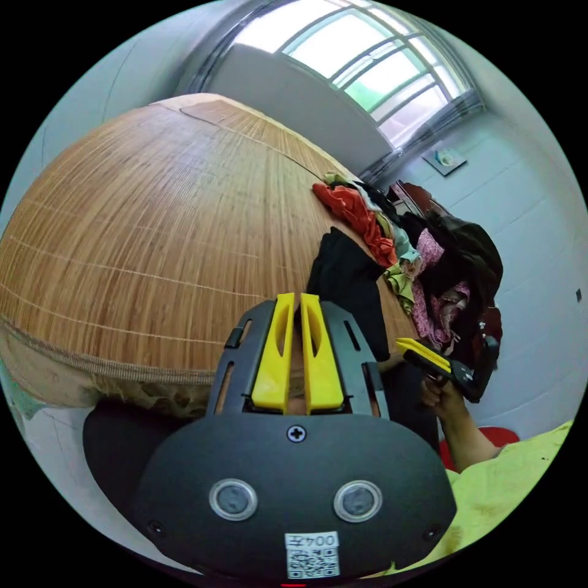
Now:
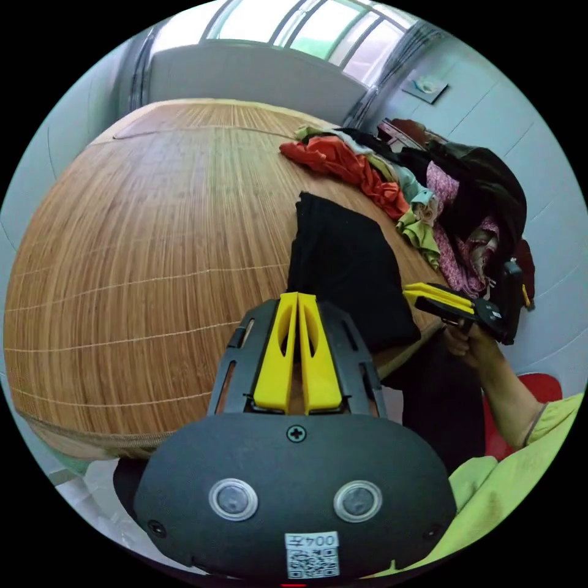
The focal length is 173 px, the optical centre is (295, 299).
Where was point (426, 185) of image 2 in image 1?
[416, 247]
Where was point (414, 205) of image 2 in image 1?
[402, 260]
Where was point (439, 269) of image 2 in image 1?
[411, 315]
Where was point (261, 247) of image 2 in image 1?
[292, 256]
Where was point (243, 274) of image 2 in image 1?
[278, 269]
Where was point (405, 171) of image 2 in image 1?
[402, 232]
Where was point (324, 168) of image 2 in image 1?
[341, 213]
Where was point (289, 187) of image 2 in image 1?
[315, 219]
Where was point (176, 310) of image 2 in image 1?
[227, 276]
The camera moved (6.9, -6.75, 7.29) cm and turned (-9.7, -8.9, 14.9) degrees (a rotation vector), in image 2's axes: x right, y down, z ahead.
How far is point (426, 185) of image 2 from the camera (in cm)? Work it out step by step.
In image 1: (416, 247)
Lens distortion: too large to triangulate
Depth: about 51.8 cm
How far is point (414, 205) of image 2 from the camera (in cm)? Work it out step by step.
In image 1: (402, 260)
Lens distortion: too large to triangulate
Depth: about 47.1 cm
